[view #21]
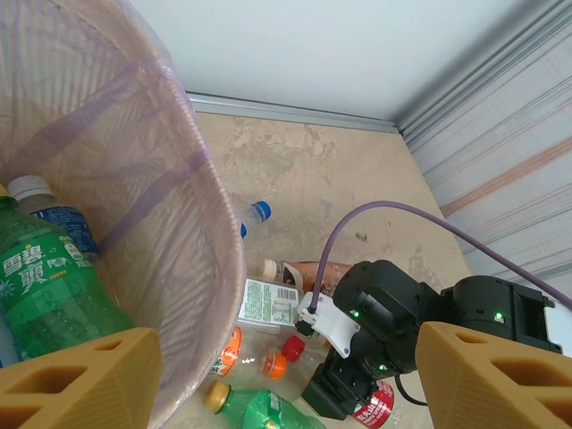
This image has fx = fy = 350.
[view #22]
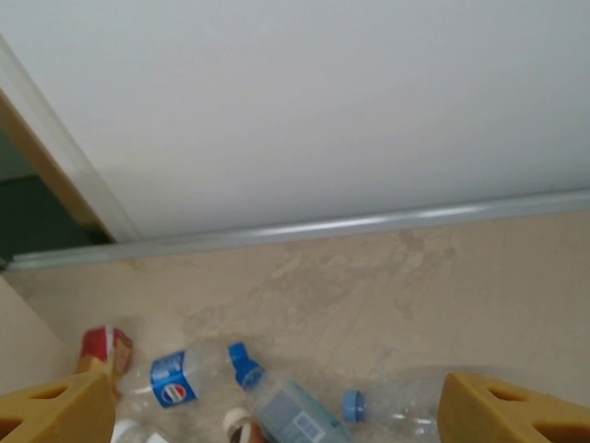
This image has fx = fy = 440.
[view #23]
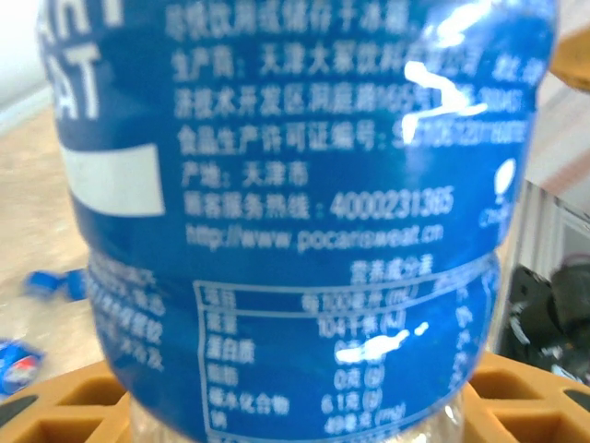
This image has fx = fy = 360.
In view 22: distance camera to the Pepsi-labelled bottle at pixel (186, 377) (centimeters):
50.0
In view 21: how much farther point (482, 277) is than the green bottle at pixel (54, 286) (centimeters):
11.1
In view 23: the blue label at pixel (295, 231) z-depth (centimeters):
4.6
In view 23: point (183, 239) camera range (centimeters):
4.8
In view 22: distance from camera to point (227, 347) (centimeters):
53.1
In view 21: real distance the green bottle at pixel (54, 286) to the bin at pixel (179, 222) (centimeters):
9.2
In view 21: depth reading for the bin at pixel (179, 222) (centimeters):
20.1
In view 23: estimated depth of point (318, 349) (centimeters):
4.8
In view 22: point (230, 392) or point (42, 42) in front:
point (230, 392)
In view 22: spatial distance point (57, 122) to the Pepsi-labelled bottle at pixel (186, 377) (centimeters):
48.2
